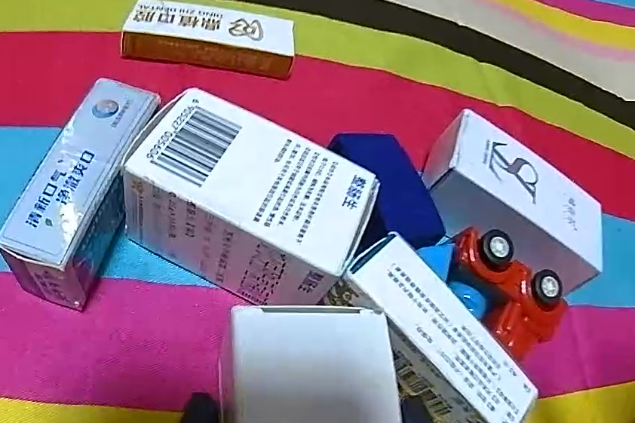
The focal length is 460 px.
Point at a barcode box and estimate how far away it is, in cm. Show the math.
Position in the image: (237, 191)
Edges: (135, 147), (351, 259)
Size in pixels = √((351 − 135)² + (259 − 147)²) = 243 px
Physical size ≈ 6.7 cm
Distance = focal length × physical size ÷ size in pixels = 460 × 6.7 ÷ 243 = 12.7 cm
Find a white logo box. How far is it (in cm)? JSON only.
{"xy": [516, 191], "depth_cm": 16.4}
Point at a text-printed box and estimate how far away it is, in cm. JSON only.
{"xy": [445, 341], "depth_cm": 12.9}
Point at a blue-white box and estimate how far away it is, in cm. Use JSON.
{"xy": [68, 194], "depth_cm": 11.4}
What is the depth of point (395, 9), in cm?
26.5
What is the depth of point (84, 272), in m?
0.124
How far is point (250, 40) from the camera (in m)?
0.185
